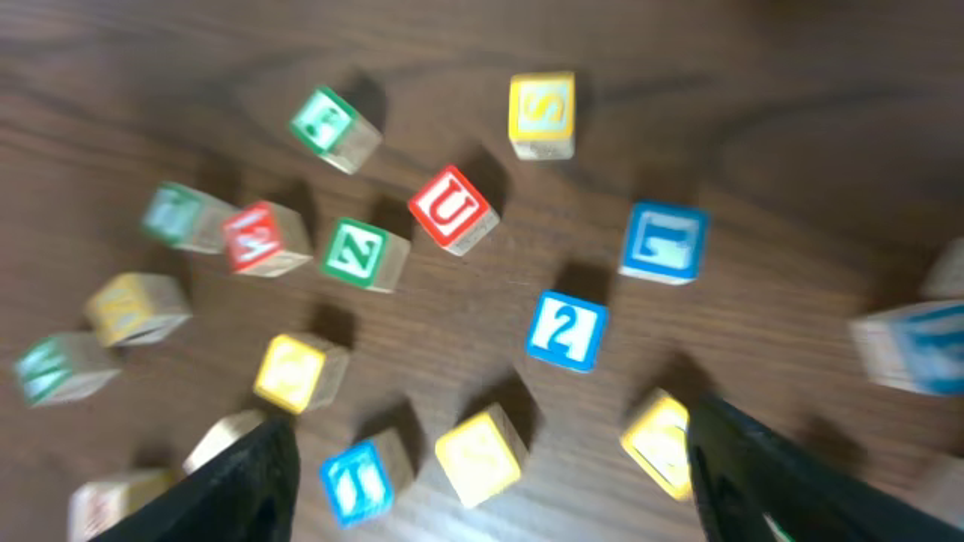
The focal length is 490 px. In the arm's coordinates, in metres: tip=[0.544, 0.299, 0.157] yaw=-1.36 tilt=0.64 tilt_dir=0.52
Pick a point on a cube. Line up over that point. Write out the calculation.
Cube: pixel (479, 450)
Going straight down, the gripper lands at: (545, 392)
Gap right in the picture ≈ -0.027 m
Gap up in the picture ≈ -0.025 m
Picture right, in the arm's axes = (cos(yaw), sin(yaw)) = (cos(-1.36), sin(-1.36)) = (0.209, -0.978)
Picture up, in the arm's axes = (-sin(yaw), cos(yaw)) = (0.978, 0.209)
Move = gap right * picture right + gap up * picture up = -0.027 * (0.209, -0.978) + (-0.025) * (0.978, 0.209) = (-0.030, 0.021) m
Target = tip + move = (0.544, 0.299) + (-0.030, 0.021) = (0.514, 0.320) m
Length of the move = sqrt((-0.030)^2 + 0.021^2) = 0.037 m
Lined up before moving (within 0.02 m)? 0.037 >= 0.02, so no
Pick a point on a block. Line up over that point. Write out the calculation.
Block: pixel (449, 208)
Going straight down, the gripper lands at: (545, 392)
Gap right in the picture ≈ -0.042 m
Gap up in the picture ≈ 0.087 m
Picture right, in the arm's axes = (cos(yaw), sin(yaw)) = (cos(-1.36), sin(-1.36)) = (0.209, -0.978)
Picture up, in the arm's axes = (-sin(yaw), cos(yaw)) = (0.978, 0.209)
Move = gap right * picture right + gap up * picture up = -0.042 * (0.209, -0.978) + 0.087 * (0.978, 0.209) = (0.076, 0.059) m
Target = tip + move = (0.544, 0.299) + (0.076, 0.059) = (0.620, 0.358) m
Length of the move = sqrt(0.076^2 + 0.059^2) = 0.096 m
Lined up before moving (within 0.02 m)? 0.096 >= 0.02, so no
